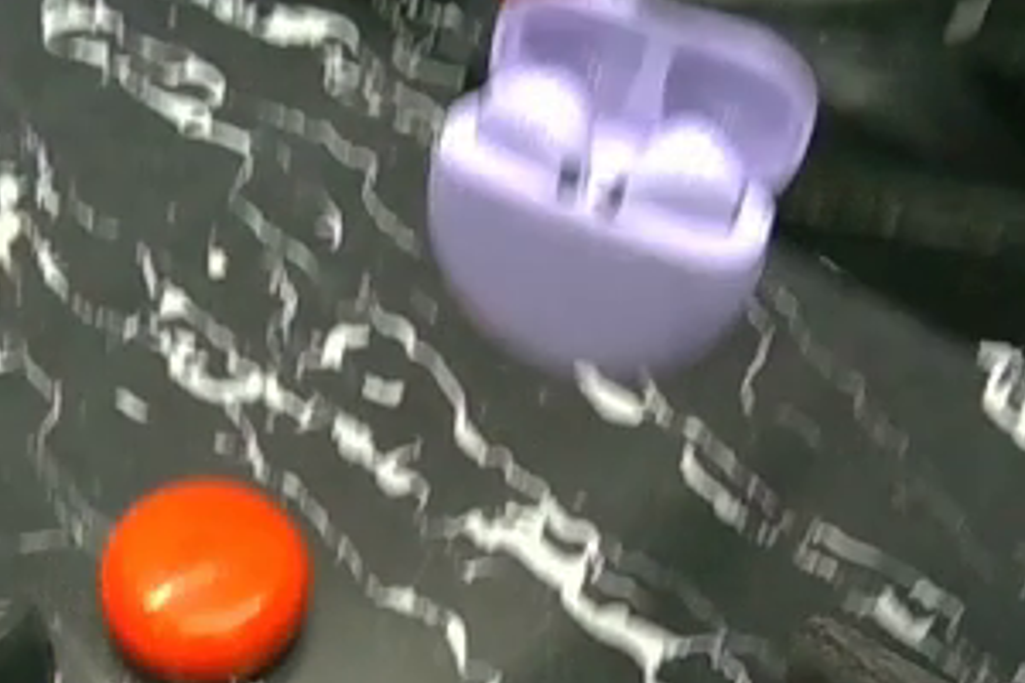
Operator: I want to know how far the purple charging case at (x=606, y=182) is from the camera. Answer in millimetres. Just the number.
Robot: 183
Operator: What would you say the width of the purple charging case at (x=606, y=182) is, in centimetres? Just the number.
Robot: 4.8
